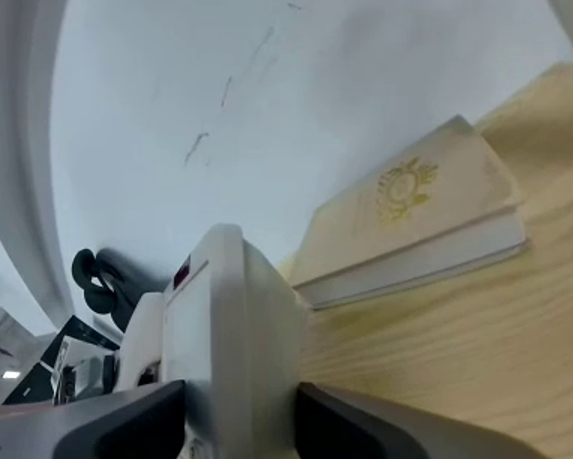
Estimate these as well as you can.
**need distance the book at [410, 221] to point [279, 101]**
9in

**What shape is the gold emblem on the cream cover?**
The gold emblem is roughly round, with leafy shapes around it.

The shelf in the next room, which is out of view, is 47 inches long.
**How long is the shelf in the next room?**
The shelf in the next room is 47 inches long.

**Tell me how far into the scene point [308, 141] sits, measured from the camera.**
12in

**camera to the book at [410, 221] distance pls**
7in

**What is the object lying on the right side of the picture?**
A cream-coloured book

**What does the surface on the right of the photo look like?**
It is a light, yellowish surface with a wood grain pattern.

